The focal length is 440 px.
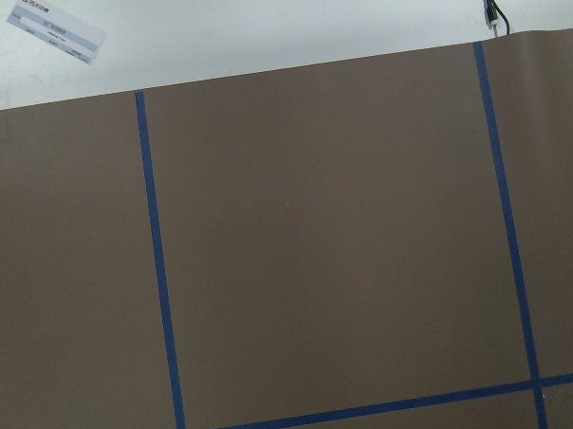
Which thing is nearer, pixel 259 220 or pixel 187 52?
pixel 259 220

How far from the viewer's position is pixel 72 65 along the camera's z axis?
620 millimetres

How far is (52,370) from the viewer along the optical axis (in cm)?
49.7

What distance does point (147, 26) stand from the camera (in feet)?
2.048

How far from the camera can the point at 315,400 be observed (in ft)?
1.626

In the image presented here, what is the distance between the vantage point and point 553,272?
504mm

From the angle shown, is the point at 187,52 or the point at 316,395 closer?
the point at 316,395

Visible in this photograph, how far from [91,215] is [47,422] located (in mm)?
238

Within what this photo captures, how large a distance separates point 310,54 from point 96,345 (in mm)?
467

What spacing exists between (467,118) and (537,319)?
24.4 cm

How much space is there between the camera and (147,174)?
50.9 centimetres

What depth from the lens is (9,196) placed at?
50.8 cm

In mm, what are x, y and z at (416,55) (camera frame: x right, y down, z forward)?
(153, -188, 517)

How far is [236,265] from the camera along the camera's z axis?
1.654 ft

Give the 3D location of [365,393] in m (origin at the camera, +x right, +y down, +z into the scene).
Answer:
(0.089, 0.202, 0.496)

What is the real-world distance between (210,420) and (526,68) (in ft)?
1.788

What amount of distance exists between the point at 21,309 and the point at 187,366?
7.90 inches

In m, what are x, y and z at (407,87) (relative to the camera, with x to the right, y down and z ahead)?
(0.142, -0.149, 0.515)

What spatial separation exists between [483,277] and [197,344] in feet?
1.096

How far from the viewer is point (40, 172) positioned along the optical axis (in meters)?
0.509

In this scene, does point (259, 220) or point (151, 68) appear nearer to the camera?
point (259, 220)
